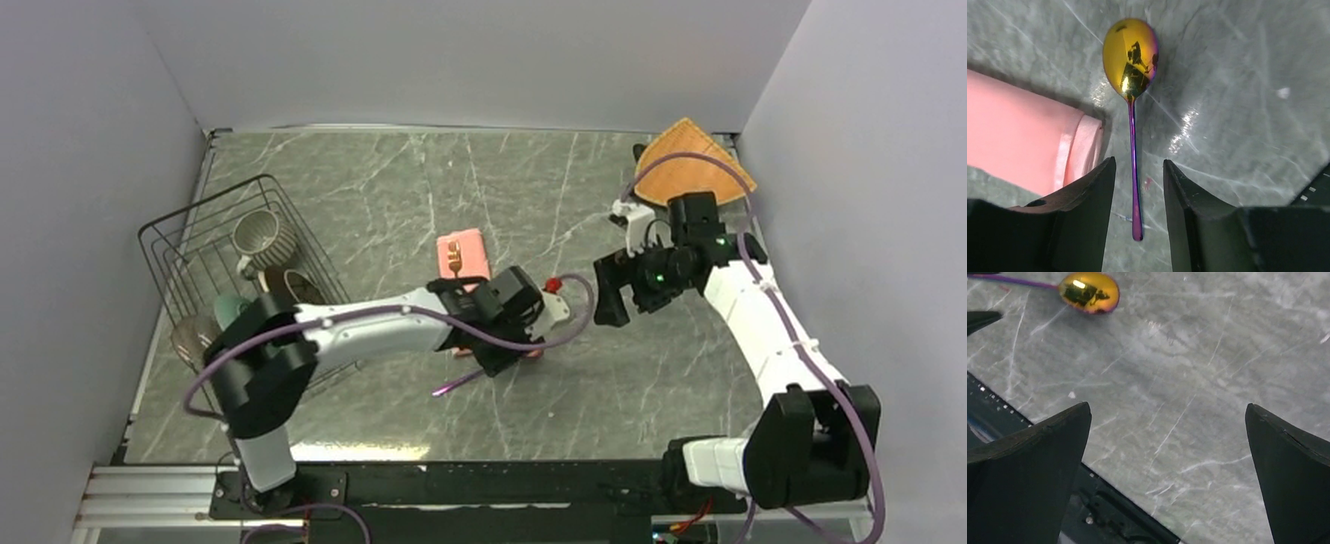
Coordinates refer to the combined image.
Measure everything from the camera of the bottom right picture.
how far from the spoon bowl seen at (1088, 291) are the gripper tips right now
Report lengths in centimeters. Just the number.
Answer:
16.2
